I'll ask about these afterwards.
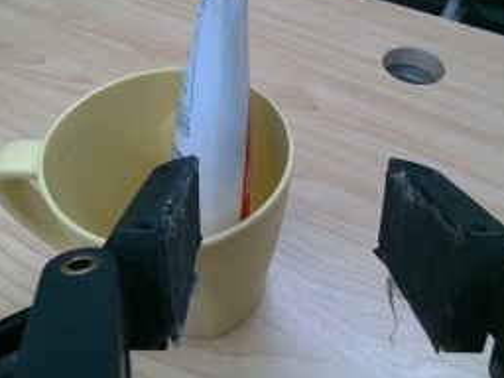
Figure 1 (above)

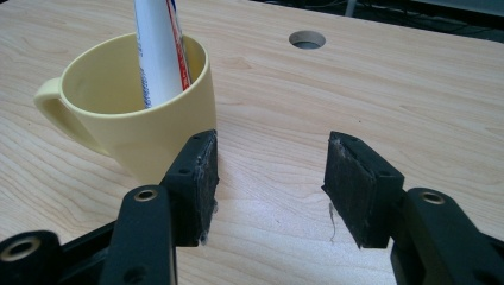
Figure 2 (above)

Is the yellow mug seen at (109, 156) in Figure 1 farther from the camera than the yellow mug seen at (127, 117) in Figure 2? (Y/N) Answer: Y
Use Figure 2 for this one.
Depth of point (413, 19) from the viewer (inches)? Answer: 64.3 in
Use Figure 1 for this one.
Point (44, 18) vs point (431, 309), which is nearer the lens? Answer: point (431, 309)
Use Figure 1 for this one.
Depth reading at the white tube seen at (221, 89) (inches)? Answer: 5.0 in
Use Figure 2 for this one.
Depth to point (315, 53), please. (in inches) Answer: 13.0 in
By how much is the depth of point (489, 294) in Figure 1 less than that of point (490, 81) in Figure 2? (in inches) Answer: 8.2 in
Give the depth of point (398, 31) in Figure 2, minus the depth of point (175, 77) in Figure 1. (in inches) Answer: 7.0 in
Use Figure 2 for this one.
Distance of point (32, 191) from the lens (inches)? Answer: 8.6 in
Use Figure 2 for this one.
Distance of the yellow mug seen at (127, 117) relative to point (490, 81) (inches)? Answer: 14.4 in
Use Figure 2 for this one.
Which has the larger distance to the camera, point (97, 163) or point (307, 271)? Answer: point (97, 163)
